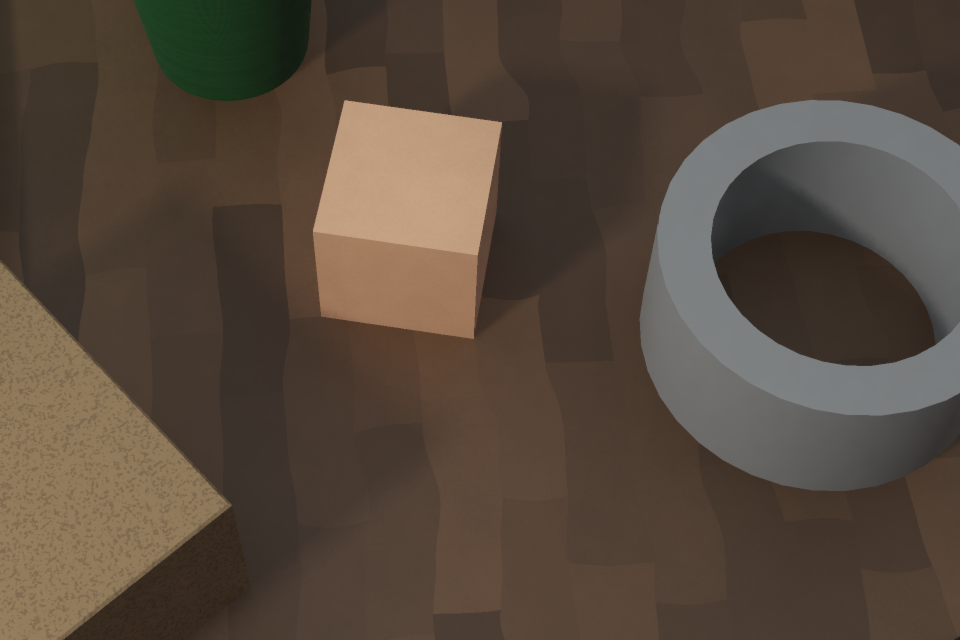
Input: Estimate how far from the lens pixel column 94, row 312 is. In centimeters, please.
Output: 53.7 cm
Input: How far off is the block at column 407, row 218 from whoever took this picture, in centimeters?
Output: 50.0 cm
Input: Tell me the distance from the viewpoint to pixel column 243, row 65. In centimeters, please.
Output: 56.1 cm
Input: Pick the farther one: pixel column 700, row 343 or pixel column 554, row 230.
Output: pixel column 554, row 230
